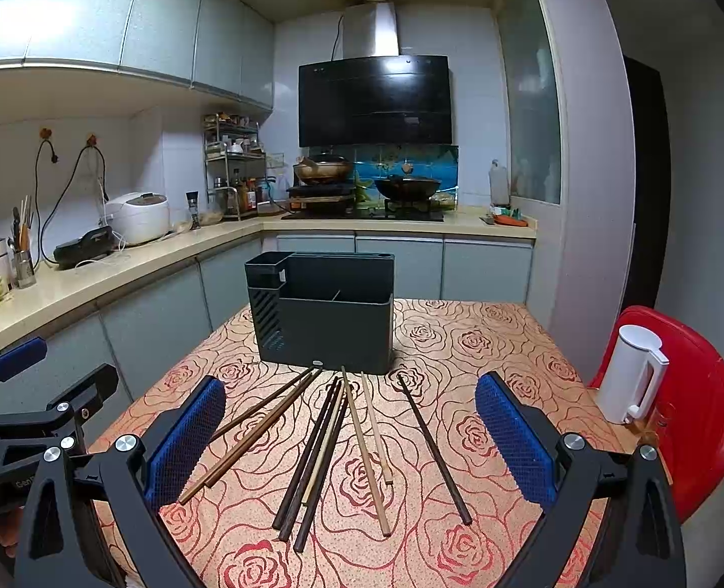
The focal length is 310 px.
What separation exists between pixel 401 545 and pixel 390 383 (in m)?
0.247

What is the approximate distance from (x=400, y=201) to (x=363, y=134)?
46.2 cm

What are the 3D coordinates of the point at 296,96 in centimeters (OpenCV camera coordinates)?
(-39.4, -122.6, 161.2)

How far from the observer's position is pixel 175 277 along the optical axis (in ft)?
2.829

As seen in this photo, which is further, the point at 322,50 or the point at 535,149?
the point at 322,50

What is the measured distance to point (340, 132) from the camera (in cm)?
154.6

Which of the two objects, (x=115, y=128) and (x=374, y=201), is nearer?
(x=115, y=128)

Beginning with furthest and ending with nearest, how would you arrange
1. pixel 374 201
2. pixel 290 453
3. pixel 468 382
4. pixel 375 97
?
pixel 374 201, pixel 375 97, pixel 468 382, pixel 290 453

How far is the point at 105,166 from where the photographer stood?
3.268 feet

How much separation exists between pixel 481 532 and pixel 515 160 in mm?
1675

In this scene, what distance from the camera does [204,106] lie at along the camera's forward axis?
1.248 metres

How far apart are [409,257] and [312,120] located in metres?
0.992

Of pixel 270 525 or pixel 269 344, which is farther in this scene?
pixel 269 344

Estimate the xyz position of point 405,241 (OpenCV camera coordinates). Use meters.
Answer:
(0.178, -0.214, 1.249)

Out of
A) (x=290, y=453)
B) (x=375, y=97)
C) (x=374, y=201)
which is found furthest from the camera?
(x=374, y=201)

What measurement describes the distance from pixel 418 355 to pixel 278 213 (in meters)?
1.384

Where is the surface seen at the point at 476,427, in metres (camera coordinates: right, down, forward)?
(0.139, 0.161, 0.333)

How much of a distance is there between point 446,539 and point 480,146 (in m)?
1.784

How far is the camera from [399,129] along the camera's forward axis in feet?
4.860

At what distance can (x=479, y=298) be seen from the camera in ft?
4.149

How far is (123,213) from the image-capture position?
921 mm

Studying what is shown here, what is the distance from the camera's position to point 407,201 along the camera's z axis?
1.430 m

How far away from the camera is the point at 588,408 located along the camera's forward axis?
328 mm
